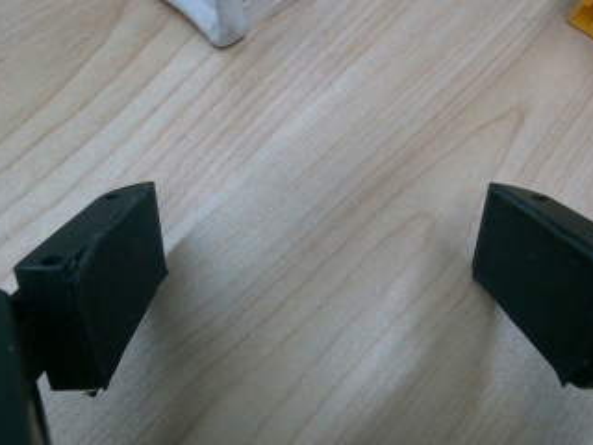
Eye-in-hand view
the spot at pixel (x=23, y=240)-the spot at pixel (x=0, y=28) closer to camera:
The spot at pixel (x=23, y=240).
the spot at pixel (x=141, y=382)-the spot at pixel (x=377, y=49) closer to camera:
The spot at pixel (x=141, y=382).
the spot at pixel (x=551, y=349)-the spot at pixel (x=254, y=56) closer to camera:
The spot at pixel (x=551, y=349).
the spot at pixel (x=462, y=403) distance to camera:
89 mm.
the spot at pixel (x=462, y=403) / the spot at pixel (x=377, y=49) distance:
105 mm.
